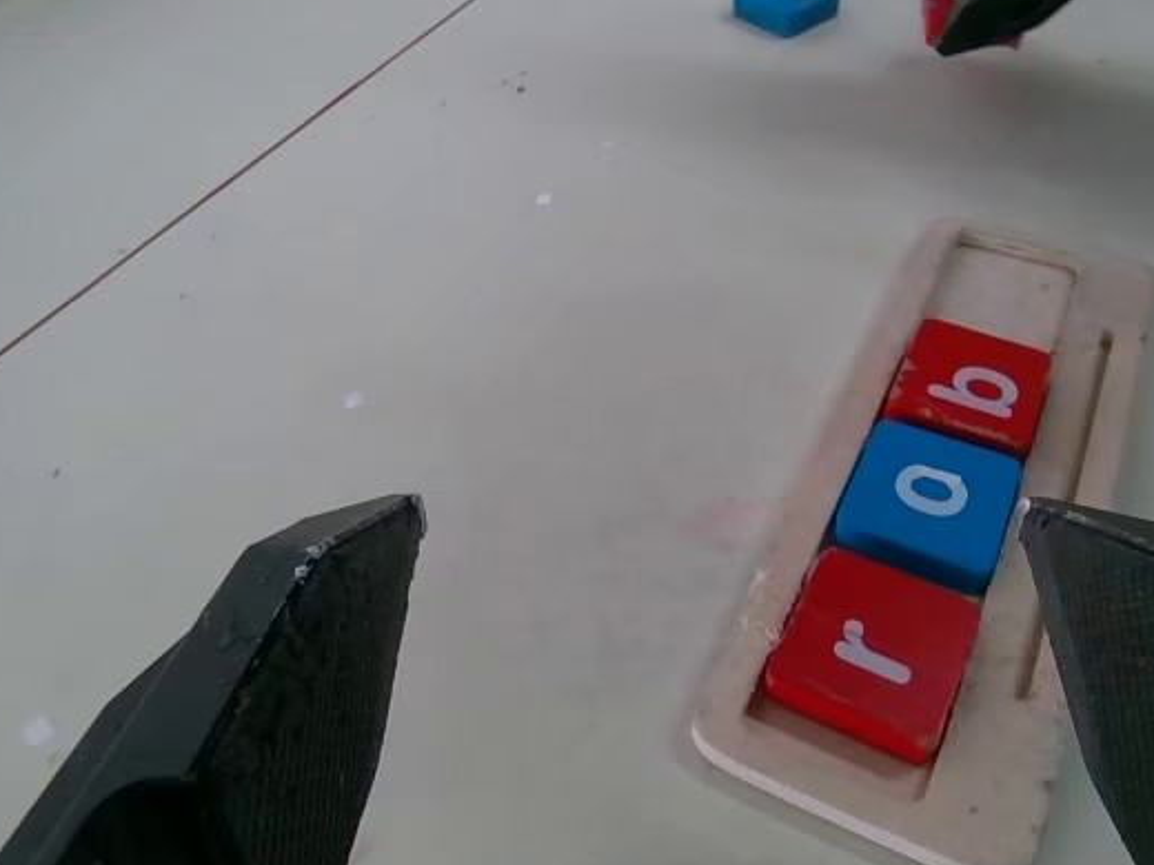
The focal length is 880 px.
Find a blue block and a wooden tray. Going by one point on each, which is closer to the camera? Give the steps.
Blue block: at (930, 500), depth ≈ 17.8 cm
Wooden tray: at (964, 815), depth ≈ 14.4 cm
Depths: 14.4 < 17.8
Answer: wooden tray
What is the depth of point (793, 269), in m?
0.245
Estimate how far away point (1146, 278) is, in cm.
23.2
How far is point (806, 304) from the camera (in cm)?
23.5
